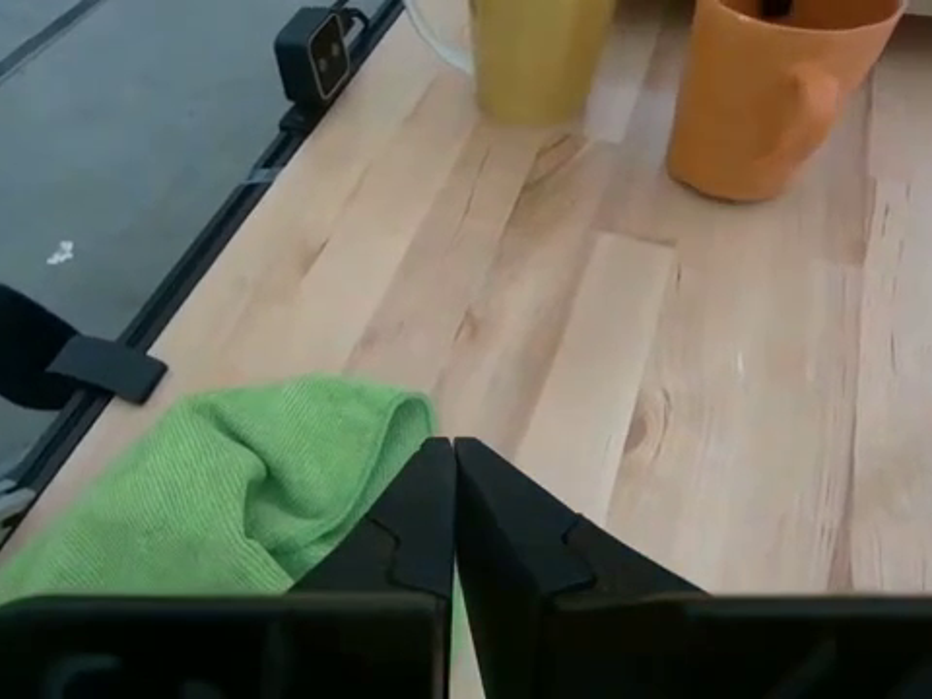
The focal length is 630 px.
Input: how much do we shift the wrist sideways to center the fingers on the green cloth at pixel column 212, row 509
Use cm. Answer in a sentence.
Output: The arm's lateral step to align the jaws with the green cloth at pixel column 212, row 509 is 8 cm to the left.
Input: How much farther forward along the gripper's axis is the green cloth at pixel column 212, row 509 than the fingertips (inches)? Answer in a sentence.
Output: For the fingertips to be even with the green cloth at pixel column 212, row 509, the arm must advance 4 in.
